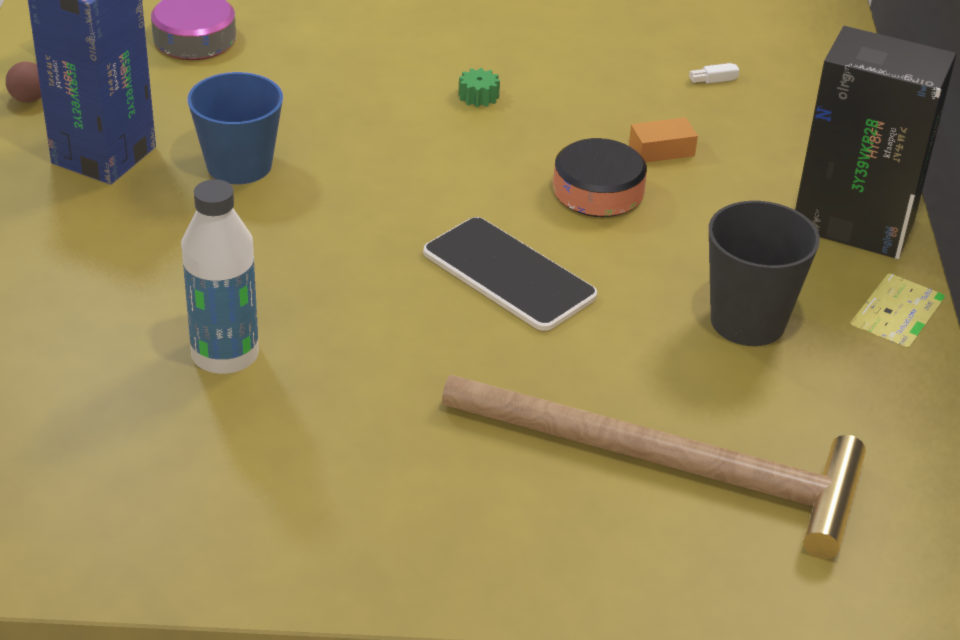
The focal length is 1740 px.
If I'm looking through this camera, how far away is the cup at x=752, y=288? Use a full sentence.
Seen from the camera, the cup at x=752, y=288 lies at a depth of 1.41 metres.
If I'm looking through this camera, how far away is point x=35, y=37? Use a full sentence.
Seen from the camera, point x=35, y=37 lies at a depth of 1.53 metres.
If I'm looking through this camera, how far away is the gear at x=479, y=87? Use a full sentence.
Seen from the camera, the gear at x=479, y=87 lies at a depth of 1.72 metres.
